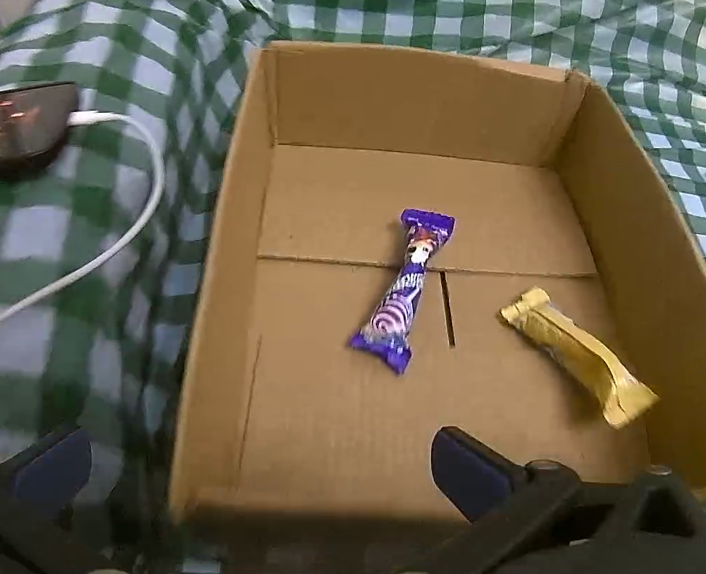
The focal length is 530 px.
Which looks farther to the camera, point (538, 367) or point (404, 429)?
point (538, 367)

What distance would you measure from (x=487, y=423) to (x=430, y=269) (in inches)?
4.78

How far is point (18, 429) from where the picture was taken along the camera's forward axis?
183 millimetres

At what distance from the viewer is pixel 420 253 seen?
34.8cm

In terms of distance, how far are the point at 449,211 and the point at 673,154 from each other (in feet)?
1.190

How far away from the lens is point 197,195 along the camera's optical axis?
44.7 centimetres

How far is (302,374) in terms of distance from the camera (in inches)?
12.51

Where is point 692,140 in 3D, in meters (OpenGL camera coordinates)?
(0.461, 0.192, -0.571)

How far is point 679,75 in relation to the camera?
1.952 feet

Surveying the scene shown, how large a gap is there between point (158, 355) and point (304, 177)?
186 millimetres

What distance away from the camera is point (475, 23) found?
1.853 feet

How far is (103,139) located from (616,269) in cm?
36.8

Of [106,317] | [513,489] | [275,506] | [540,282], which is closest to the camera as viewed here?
[513,489]

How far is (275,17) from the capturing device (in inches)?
22.45

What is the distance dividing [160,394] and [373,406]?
0.469ft

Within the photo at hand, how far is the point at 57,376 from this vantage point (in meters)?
0.207

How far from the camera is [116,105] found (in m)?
0.310

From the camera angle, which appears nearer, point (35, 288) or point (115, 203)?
point (35, 288)

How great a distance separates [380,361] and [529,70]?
0.268 metres

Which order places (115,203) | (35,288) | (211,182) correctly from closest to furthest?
(35,288), (115,203), (211,182)

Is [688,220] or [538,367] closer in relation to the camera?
[538,367]

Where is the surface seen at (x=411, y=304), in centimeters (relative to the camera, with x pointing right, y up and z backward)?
(3.7, -1.1, -33.3)

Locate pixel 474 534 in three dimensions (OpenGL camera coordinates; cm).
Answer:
(2.0, -3.8, -7.3)
